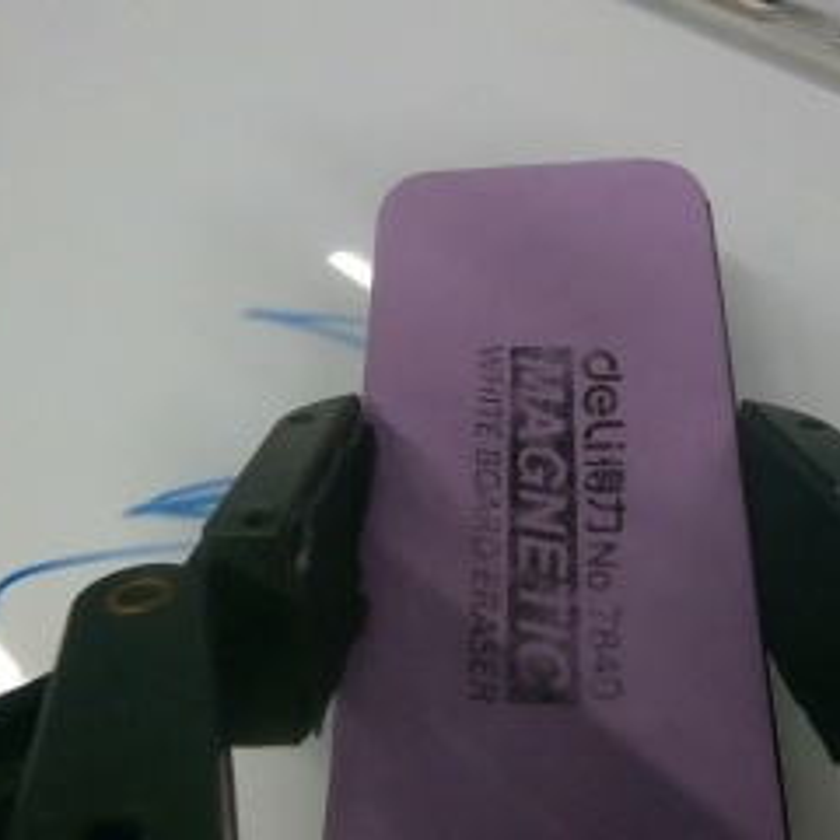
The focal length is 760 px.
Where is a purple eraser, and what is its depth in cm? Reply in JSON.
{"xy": [558, 705], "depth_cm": 7.9}
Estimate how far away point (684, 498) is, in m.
0.085
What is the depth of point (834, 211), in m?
0.144
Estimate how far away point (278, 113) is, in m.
0.165
